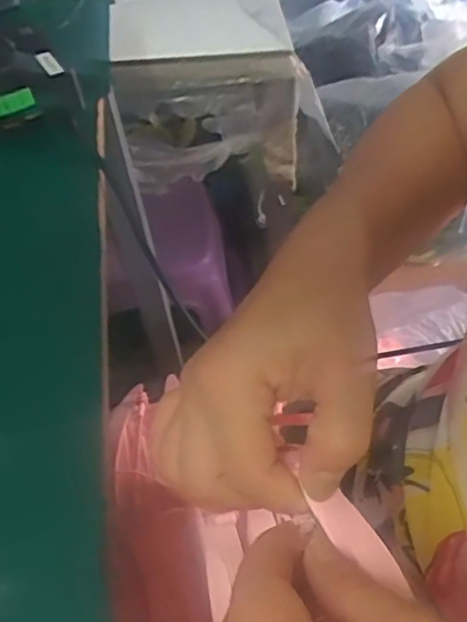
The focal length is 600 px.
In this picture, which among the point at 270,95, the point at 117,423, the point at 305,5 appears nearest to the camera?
the point at 117,423

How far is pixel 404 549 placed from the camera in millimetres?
315

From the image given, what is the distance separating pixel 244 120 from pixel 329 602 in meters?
0.638

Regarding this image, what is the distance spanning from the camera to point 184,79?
682mm

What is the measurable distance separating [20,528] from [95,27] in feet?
1.466

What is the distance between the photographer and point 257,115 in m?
0.712

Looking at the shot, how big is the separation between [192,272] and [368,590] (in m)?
0.876

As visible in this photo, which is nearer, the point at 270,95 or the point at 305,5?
the point at 270,95

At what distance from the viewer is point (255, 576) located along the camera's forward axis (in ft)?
0.589

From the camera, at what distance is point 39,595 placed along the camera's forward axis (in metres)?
0.287

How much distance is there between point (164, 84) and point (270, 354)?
0.535 meters

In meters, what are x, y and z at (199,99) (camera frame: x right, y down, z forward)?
(-0.030, -0.220, 0.690)

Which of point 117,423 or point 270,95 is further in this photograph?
point 270,95

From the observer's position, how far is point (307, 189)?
1.043 metres

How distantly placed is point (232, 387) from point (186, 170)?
1.997 ft

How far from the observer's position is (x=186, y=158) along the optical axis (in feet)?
2.591

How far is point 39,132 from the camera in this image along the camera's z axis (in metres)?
0.480

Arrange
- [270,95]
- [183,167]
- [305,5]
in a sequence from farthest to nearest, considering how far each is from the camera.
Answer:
1. [305,5]
2. [183,167]
3. [270,95]

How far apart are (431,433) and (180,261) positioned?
730 millimetres

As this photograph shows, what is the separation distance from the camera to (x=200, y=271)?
1.044 metres

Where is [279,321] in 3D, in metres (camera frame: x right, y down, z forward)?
(0.017, 0.005, 0.216)

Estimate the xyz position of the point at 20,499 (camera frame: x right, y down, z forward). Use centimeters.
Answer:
(-10.5, 9.7, 31.5)

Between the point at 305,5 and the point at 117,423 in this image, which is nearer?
the point at 117,423
